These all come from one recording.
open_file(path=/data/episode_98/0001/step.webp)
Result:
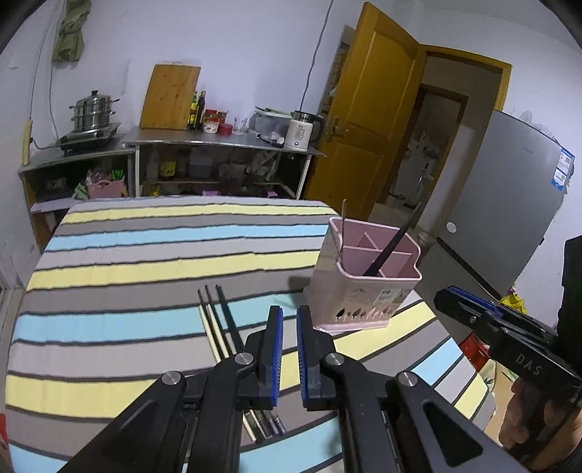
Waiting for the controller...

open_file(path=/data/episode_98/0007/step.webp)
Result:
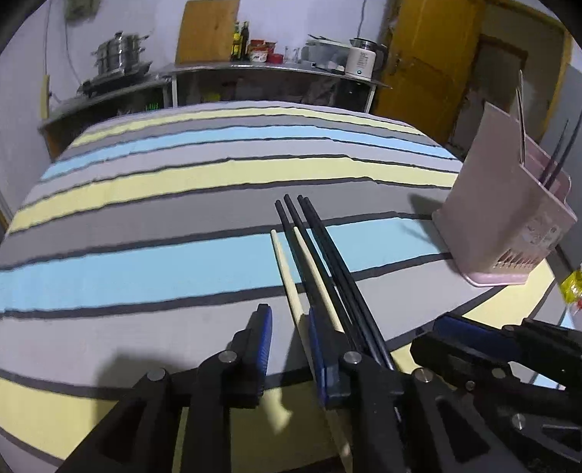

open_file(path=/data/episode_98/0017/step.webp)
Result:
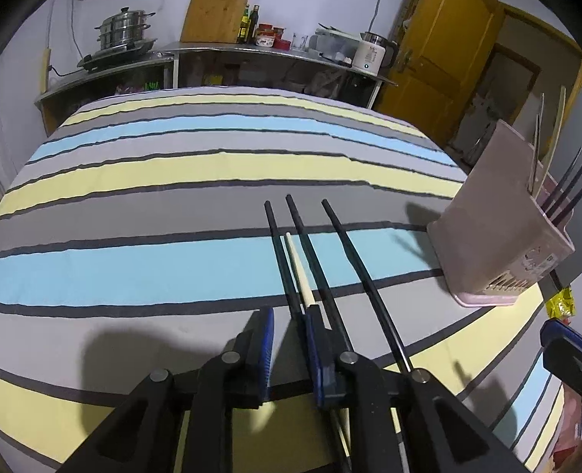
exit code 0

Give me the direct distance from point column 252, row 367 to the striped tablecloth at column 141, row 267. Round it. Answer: 10 cm
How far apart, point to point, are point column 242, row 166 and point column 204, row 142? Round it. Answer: 6 cm
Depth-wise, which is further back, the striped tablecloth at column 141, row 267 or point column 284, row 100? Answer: point column 284, row 100
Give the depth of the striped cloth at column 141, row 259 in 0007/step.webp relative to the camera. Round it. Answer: 14 cm
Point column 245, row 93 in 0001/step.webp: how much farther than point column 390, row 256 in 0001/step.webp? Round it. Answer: 107 cm
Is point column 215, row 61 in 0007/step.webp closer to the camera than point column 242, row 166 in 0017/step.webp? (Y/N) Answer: N
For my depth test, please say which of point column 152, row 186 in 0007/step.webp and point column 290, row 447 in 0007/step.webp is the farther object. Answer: point column 152, row 186 in 0007/step.webp
